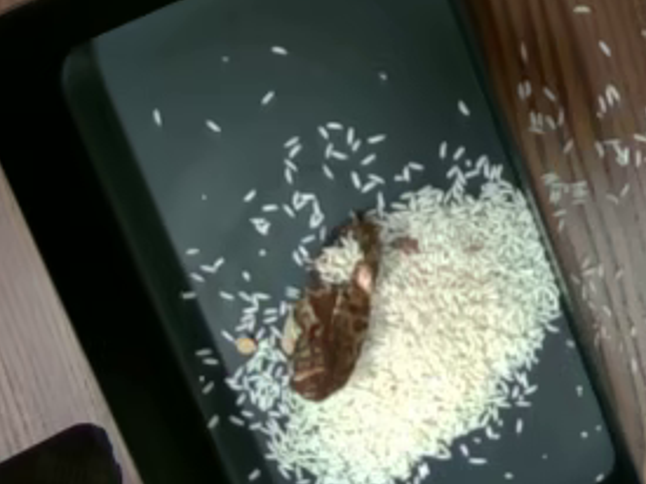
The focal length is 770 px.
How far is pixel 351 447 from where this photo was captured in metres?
0.336

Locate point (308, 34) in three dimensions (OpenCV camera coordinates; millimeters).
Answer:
(-5, -82, 305)

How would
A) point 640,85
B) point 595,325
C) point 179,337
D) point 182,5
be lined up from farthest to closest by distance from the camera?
point 179,337
point 182,5
point 595,325
point 640,85

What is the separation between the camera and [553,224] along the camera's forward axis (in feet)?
0.958

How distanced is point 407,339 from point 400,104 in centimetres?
9.5

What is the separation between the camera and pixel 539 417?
30.9cm

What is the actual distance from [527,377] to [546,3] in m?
0.149

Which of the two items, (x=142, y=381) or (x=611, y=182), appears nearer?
(x=611, y=182)

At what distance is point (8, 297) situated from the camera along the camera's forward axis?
0.374 metres

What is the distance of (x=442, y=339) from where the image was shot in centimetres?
31.1

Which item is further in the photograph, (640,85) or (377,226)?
(377,226)

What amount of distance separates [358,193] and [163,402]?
0.122 m

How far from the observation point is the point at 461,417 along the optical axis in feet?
1.042

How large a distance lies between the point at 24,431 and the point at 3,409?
13mm

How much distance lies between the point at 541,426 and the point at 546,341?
0.121ft

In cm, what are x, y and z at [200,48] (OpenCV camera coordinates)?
(-4.7, -7.8, 32.0)

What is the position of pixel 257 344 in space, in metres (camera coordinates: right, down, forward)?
(-0.026, 0.043, 0.340)

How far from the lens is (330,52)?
0.304 meters

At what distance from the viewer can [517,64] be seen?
11.17 inches

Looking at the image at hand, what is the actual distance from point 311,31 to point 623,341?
0.577 ft

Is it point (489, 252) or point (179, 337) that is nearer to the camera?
point (489, 252)

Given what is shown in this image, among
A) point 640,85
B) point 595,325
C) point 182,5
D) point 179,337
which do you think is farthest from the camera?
point 179,337

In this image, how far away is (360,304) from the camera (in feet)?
0.999
